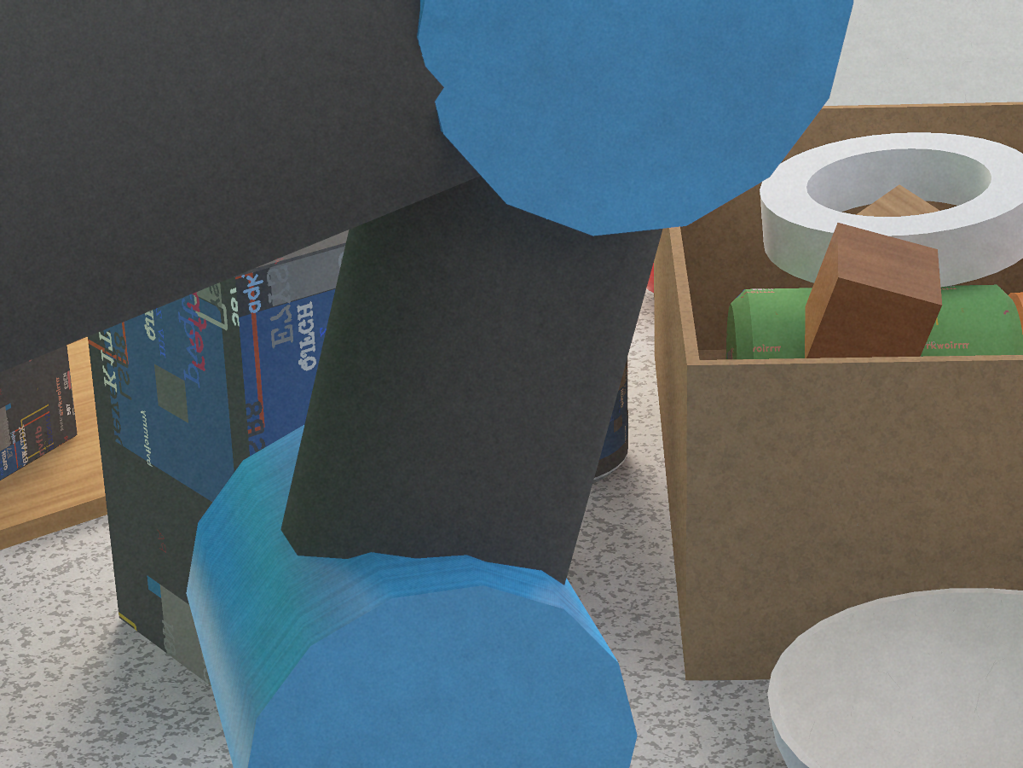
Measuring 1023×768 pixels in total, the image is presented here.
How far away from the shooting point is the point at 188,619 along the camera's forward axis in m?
0.774

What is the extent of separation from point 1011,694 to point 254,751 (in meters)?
0.297

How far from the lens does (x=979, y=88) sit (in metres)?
3.913

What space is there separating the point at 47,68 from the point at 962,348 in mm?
489

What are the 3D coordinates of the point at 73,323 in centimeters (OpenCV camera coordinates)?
(-9.3, -1.3, 46.5)

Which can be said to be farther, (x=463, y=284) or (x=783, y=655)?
(x=783, y=655)

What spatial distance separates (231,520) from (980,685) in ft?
0.883

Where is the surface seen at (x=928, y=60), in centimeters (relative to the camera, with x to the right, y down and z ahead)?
(77.9, -60.4, 409.6)

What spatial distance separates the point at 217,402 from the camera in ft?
2.336

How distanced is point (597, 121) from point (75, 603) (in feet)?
1.349

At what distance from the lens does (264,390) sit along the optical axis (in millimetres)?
700

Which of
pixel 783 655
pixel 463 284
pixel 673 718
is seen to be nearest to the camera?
pixel 463 284

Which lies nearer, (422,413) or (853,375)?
(422,413)

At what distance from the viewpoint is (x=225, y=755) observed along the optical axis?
73.4 centimetres

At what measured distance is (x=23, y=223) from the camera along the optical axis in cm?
44.2

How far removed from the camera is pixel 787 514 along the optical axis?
29.27 inches

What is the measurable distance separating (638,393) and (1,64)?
58.4 centimetres

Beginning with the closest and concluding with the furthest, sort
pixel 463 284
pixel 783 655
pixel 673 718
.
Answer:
1. pixel 463 284
2. pixel 783 655
3. pixel 673 718

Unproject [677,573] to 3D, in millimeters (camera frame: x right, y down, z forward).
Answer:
(62, 71, 826)

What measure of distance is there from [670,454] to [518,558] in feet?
1.059

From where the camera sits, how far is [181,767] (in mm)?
728

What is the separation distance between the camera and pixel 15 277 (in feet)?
1.461
